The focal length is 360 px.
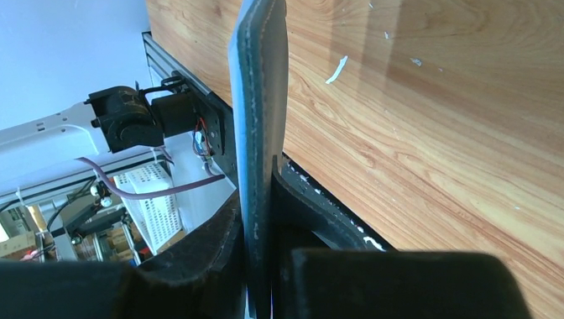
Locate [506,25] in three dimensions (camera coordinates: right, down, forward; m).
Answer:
(0.098, -0.058, 0.157)

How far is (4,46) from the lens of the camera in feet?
2.084

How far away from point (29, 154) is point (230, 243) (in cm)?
47.6

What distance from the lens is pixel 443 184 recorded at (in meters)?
0.213

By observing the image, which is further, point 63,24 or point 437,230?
point 63,24

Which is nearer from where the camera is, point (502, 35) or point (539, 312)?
point (502, 35)

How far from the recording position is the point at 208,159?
0.603 m

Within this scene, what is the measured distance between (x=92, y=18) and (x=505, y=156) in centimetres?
75.7

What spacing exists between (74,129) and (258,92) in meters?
0.469

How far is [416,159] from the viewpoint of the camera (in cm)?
22.5

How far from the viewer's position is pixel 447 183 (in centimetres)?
21.0

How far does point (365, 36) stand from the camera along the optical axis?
0.228 meters

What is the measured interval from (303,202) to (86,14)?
759 millimetres

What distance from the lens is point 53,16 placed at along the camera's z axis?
25.75 inches

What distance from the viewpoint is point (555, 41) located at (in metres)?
0.143

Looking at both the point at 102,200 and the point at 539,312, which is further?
the point at 102,200

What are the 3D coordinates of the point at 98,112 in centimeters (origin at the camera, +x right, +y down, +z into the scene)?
(-25.2, -6.4, 48.6)

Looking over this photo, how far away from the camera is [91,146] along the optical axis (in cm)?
48.3

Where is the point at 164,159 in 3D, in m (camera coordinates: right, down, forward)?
(-0.301, -0.001, 0.918)

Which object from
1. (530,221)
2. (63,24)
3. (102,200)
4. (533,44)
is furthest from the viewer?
(102,200)

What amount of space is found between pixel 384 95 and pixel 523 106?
83 millimetres

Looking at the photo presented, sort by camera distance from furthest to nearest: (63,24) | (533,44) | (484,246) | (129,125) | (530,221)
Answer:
(63,24)
(129,125)
(484,246)
(530,221)
(533,44)

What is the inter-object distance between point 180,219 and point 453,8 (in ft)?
3.229
